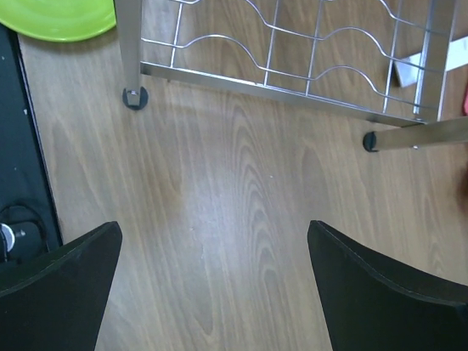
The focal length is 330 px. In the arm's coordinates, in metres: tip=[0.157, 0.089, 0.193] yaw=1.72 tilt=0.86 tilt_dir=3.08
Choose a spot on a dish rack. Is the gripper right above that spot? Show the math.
Dish rack: at (420, 125)
Where the gripper would land: (174, 200)
Offset right in the image ≈ 0.217 m
Offset up in the image ≈ 0.067 m
Image right, in the arm's axes = (cos(yaw), sin(yaw)) = (cos(1.72), sin(1.72)) = (-0.149, 0.989)
Image up, in the arm's axes = (-sin(yaw), cos(yaw)) = (-0.989, -0.149)
Move = offset right · image right + offset up · image up = 0.217 · (-0.149, 0.989) + 0.067 · (-0.989, -0.149) = (-0.099, 0.205) m
New position = tip + move = (0.157, 0.089) + (-0.099, 0.205) = (0.058, 0.294) m
Distance to move = √((-0.099)² + 0.205²) = 0.228 m
Lined up (within 0.02 m)? 0.228 ≥ 0.02, so no
